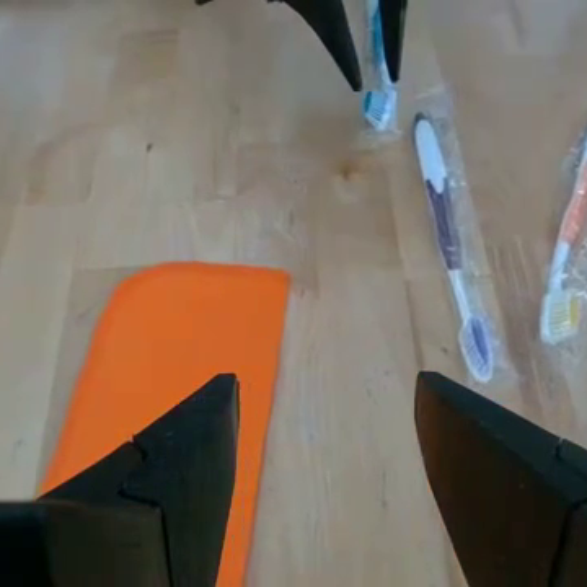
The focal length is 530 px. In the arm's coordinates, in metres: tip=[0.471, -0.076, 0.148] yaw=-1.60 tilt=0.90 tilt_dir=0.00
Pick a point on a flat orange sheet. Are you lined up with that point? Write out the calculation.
Flat orange sheet: pixel (176, 367)
Spot straight below the gripper: (313, 515)
Gap right in the image ≈ -0.067 m
Gap up in the image ≈ 0.070 m
Image right, in the arm's axes = (cos(yaw), sin(yaw)) = (cos(-1.60), sin(-1.60)) = (-0.029, -1.000)
Image up, in the arm's axes = (-sin(yaw), cos(yaw)) = (1.000, -0.029)
Move = gap right × image right + gap up × image up = -0.067 × (-0.029, -1.000) + 0.070 × (1.000, -0.029) = (0.072, 0.065) m
Target = tip + move = (0.471, -0.076) + (0.072, 0.065) = (0.543, -0.011) m
Length of the move = √(0.072² + 0.065²) = 0.097 m
Lined up (within 0.02 m)? 0.097 ≥ 0.02, so no
